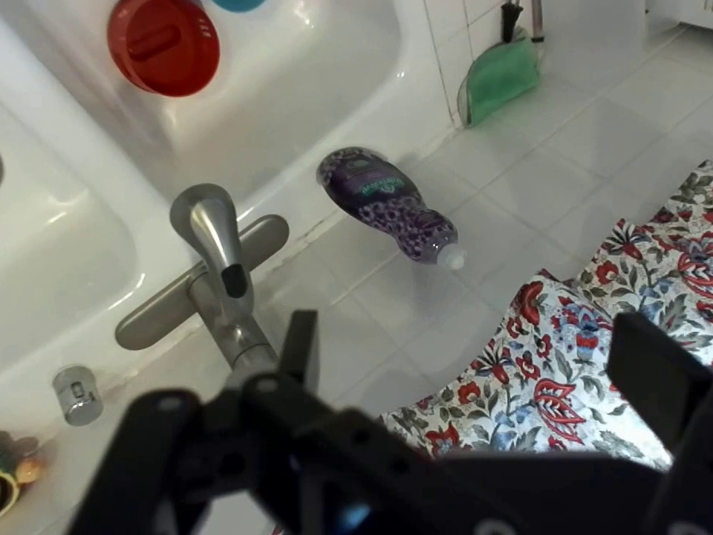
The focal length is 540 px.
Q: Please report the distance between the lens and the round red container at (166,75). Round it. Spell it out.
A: Seventy-two centimetres.
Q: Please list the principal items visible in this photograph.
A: Sink, faucet, bottle, patterned cloth, red container, green scoop-like object
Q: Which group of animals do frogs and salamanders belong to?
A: Frogs and salamanders belong to the amphibians.
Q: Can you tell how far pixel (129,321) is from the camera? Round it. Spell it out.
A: Sixty-nine centimetres.
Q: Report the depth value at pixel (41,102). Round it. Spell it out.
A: Fifty-three centimetres.
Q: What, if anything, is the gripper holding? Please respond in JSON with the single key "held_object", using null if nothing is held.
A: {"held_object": null}
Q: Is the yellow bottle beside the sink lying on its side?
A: Yes, but the bottle is purple.
